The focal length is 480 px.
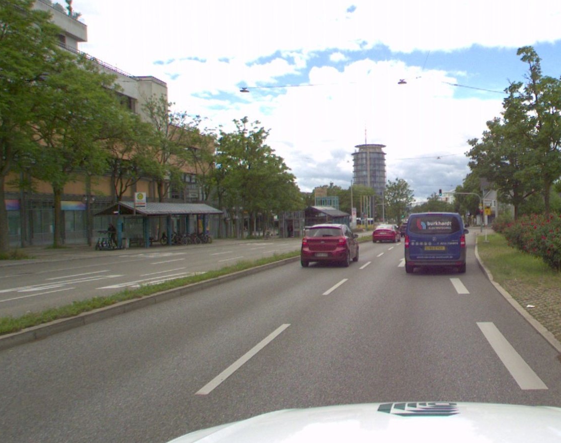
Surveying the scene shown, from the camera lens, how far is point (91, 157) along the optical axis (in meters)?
32.3

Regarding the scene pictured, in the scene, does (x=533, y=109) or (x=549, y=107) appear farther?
(x=533, y=109)

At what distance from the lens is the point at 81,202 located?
4966 centimetres

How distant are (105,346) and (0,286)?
11996mm

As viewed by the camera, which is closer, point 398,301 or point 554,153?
point 398,301

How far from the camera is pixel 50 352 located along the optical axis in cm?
677

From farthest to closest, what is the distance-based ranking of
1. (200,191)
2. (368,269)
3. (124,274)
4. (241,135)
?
1. (200,191)
2. (241,135)
3. (124,274)
4. (368,269)

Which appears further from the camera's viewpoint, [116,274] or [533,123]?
[116,274]

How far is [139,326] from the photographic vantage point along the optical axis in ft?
26.9

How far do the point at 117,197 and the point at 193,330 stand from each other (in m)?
39.5

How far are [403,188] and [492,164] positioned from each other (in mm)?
35958

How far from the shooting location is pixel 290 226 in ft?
216

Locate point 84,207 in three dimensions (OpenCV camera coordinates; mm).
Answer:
(-15336, -1130, 46221)

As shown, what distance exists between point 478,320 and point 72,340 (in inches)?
224

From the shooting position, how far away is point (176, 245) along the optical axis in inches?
1748

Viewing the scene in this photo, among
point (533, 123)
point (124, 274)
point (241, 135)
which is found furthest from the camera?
point (241, 135)

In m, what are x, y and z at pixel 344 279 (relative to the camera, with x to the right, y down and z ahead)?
(1.85, 1.59, 13.55)

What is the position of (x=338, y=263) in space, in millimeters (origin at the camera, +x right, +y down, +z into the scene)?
(2082, 1421, 16690)

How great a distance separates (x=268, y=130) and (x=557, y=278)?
4975 centimetres

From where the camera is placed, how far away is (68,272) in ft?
75.1

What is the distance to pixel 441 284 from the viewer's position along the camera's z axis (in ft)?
38.5

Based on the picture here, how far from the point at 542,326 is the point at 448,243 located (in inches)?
276

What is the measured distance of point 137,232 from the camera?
41314mm
